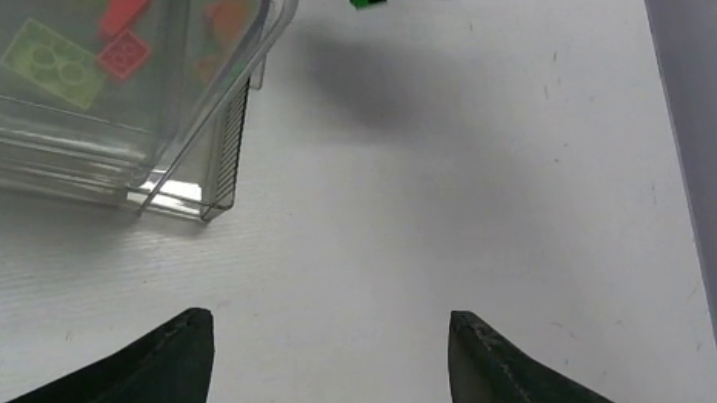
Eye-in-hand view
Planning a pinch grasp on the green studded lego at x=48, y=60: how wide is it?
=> 27 millimetres
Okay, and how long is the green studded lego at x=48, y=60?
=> 45 millimetres
